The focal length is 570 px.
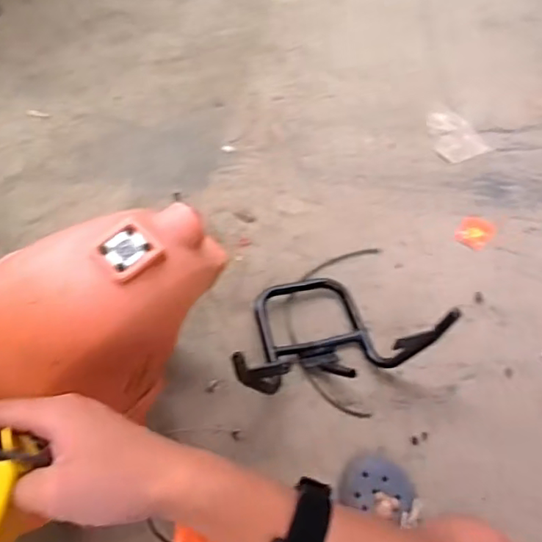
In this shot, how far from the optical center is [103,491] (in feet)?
1.027

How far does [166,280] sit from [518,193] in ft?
2.556

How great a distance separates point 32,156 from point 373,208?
0.689m

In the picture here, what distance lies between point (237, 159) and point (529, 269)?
592mm

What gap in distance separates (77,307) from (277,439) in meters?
0.433

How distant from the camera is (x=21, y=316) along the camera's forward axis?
0.535m

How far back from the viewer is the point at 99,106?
123.2 cm

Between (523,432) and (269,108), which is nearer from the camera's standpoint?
(523,432)

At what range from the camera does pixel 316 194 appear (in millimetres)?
1097

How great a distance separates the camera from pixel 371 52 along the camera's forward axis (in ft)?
4.266

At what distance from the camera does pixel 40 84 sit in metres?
1.251

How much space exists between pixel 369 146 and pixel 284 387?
1.810 ft

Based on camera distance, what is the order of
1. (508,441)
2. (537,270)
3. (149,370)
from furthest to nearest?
(537,270), (508,441), (149,370)

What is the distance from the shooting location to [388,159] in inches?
45.66

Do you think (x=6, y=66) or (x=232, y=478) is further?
(x=6, y=66)

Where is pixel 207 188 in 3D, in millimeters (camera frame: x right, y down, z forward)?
(-124, -161, 1111)

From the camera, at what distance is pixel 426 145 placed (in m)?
1.179

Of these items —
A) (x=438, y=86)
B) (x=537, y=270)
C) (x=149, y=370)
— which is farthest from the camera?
(x=438, y=86)

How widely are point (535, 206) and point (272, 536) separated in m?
0.960

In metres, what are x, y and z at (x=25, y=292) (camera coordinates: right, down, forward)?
(-0.235, 0.021, 0.543)

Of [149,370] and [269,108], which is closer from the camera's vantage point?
[149,370]

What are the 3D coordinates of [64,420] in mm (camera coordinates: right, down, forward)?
(-122, 88, 336)

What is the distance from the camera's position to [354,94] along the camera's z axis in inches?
49.10
